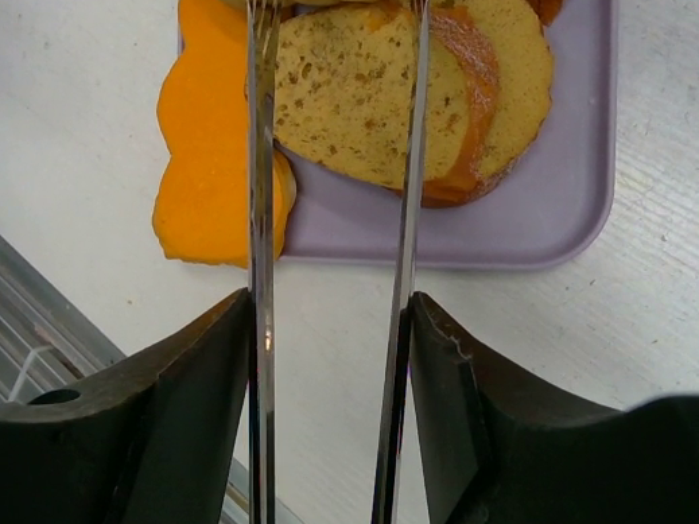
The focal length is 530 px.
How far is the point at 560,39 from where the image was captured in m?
0.226

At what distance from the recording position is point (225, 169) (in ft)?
0.841

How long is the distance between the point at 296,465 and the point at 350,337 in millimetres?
80

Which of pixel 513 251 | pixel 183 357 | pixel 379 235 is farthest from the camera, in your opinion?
pixel 379 235

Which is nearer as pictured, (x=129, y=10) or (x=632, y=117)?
(x=632, y=117)

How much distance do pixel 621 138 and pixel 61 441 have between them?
23.5 centimetres

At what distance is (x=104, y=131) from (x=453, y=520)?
1.068ft

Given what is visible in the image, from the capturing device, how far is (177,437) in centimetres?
8.5

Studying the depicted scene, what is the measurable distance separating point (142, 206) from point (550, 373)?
249 millimetres

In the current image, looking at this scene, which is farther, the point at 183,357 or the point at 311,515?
the point at 311,515

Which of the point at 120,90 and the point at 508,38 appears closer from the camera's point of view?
the point at 508,38

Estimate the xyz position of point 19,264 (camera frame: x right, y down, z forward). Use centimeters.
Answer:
(-23.6, 0.2, 37.6)

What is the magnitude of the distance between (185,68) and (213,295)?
0.125m

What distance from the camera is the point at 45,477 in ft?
0.174

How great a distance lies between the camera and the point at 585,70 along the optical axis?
0.733 ft

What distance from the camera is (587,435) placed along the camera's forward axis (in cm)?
4.3

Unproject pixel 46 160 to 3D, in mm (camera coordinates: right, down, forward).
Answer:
(-205, -68, 353)

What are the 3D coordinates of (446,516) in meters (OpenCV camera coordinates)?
(0.017, 0.043, 0.091)

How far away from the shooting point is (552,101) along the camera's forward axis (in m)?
0.229

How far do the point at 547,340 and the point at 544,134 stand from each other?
0.092 m

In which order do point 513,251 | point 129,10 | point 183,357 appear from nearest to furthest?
point 183,357, point 513,251, point 129,10

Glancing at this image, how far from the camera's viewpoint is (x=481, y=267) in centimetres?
23.9

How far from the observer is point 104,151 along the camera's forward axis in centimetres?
33.3
